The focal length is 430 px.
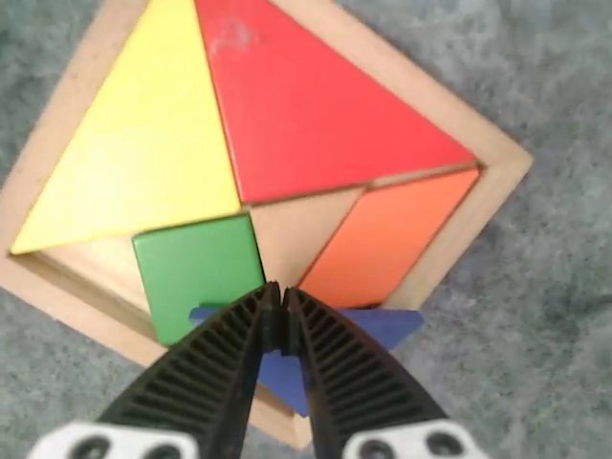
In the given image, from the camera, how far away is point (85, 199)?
0.414 ft

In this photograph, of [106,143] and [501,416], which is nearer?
[106,143]

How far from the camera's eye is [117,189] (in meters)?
0.12

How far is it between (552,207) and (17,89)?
0.17m

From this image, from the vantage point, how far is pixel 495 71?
12.9cm

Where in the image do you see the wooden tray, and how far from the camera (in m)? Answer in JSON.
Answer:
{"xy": [502, 164], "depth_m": 0.126}

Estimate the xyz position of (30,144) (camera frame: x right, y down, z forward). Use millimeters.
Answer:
(-76, -22, 123)

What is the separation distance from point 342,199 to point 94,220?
0.07 metres

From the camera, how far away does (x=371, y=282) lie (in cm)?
13.4

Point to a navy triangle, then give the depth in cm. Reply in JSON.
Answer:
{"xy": [382, 327], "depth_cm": 12.6}

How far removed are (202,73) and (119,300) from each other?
7.7 centimetres

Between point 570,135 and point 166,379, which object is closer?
point 166,379

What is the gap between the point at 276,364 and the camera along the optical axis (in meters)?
0.13

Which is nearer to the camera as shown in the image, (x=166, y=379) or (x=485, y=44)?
(x=166, y=379)

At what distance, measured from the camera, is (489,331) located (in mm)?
149

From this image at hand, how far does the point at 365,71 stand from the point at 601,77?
0.07 m

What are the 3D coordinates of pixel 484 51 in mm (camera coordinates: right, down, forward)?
(53, -50, 127)

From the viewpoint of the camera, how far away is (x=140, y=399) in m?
0.08

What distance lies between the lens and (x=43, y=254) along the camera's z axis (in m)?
0.14
